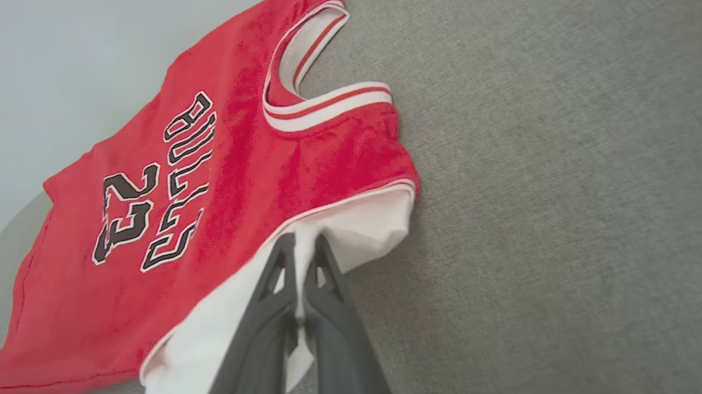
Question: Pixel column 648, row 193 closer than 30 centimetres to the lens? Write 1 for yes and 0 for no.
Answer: 1

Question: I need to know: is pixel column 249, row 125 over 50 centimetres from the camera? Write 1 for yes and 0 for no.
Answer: 0

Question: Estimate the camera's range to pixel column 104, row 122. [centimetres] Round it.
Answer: 61 centimetres

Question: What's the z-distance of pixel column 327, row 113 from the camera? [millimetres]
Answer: 218 millimetres

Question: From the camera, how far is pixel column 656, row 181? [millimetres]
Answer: 146 millimetres

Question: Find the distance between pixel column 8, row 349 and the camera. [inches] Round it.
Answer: 12 inches

